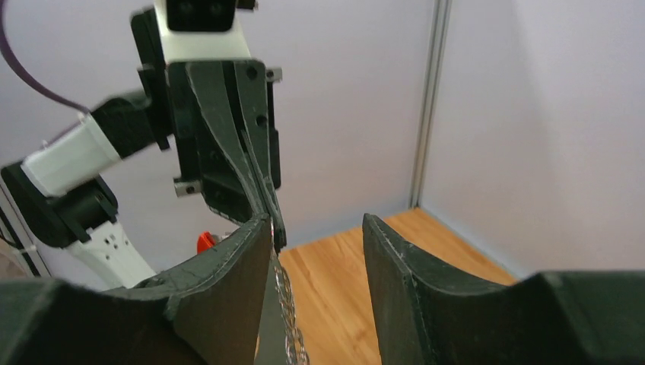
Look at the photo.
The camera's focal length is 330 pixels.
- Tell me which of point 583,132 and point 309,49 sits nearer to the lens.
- Point 583,132.
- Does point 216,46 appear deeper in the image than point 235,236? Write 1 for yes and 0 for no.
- 1
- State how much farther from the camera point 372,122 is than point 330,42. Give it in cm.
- 15.3 cm.
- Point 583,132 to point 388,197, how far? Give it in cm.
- 55.0 cm.
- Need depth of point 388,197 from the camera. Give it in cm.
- 106.9 cm.
